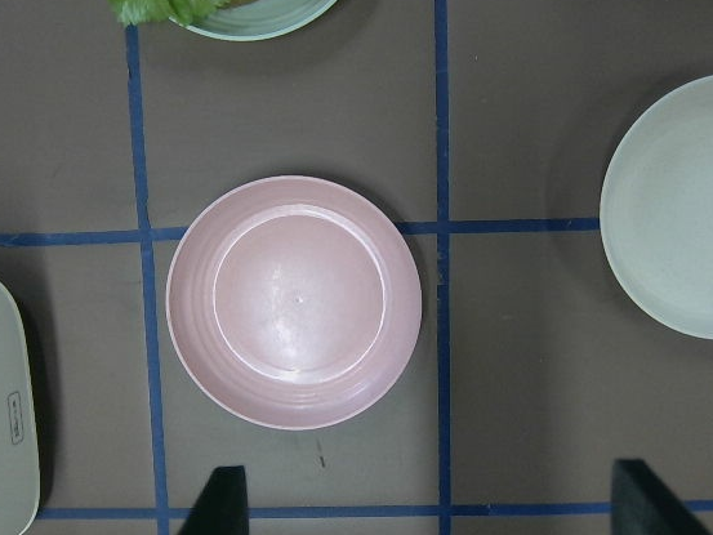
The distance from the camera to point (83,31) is 48 cm.
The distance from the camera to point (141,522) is 53 cm.
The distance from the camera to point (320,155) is 48 cm.
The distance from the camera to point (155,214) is 49 cm.
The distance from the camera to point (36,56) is 48 cm.
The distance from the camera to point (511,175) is 47 cm.
